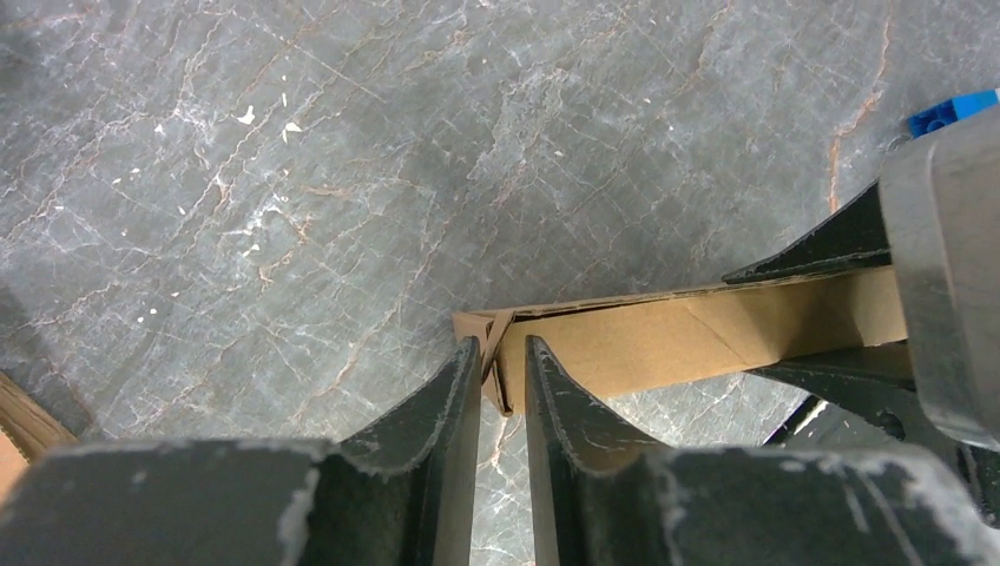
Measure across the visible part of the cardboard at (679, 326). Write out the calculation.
True span ≈ 3.1 cm
Edges: (676, 291), (685, 381)
Apparent span = √((685 - 676)² + (381 - 291)²) = 90 px
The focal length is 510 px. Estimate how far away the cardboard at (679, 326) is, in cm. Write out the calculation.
Distance from the camera = focal length × true span / apparent span = 510 × 3.1 / 90 = 17.6 cm
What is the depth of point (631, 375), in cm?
17.1
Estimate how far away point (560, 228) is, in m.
0.31
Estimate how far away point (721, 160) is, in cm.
33.8
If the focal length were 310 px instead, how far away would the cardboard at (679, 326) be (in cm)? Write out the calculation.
Distance from the camera = focal length × true span / apparent span = 310 × 3.1 / 90 = 10.7 cm
